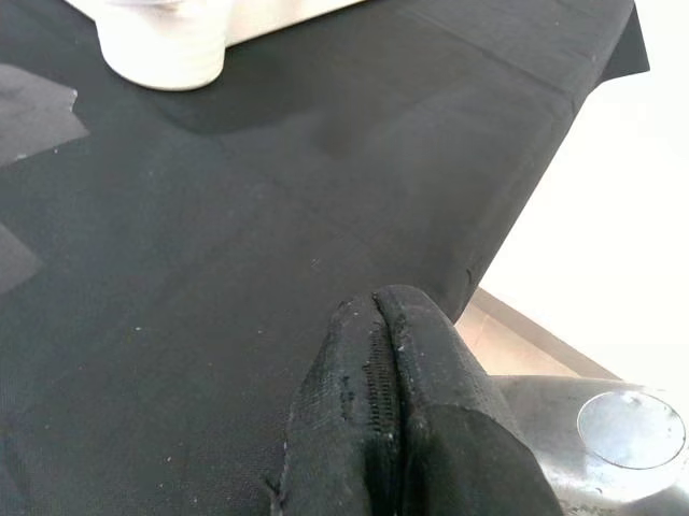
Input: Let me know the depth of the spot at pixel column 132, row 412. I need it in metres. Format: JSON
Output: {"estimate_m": 0.16}
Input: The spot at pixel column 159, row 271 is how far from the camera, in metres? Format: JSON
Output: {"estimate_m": 0.19}
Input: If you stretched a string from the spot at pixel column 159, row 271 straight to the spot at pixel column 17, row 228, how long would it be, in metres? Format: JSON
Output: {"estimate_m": 0.06}
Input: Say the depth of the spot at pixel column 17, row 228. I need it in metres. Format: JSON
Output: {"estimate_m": 0.19}
